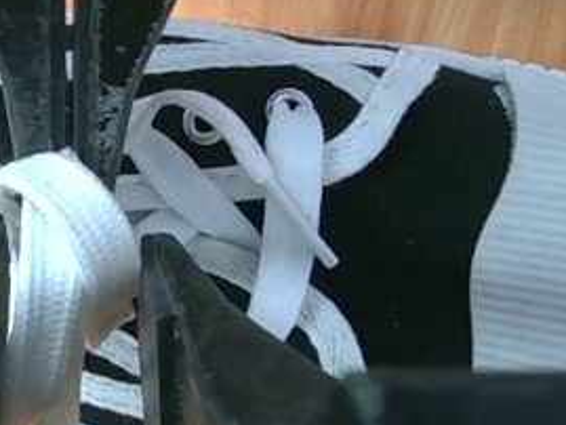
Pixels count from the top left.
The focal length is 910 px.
Based on this photo, what's the distance between the point at (125, 373) and the point at (127, 415)? [cm] Just the number.
0.8

Find the depth of the point at (215, 367). [cm] Just the number.
8.9

Please report the distance between the lens and the point at (268, 43). [cm] Just the number.
17.5

What is the distance between the point at (409, 13) and the point at (268, 43), measured point to point? [cm] Just the number.
6.1

What's the camera's distance to the point at (127, 415)? [cm] Just the number.
17.0

More than 20 centimetres between the camera and the point at (28, 272)? (yes/no)
No

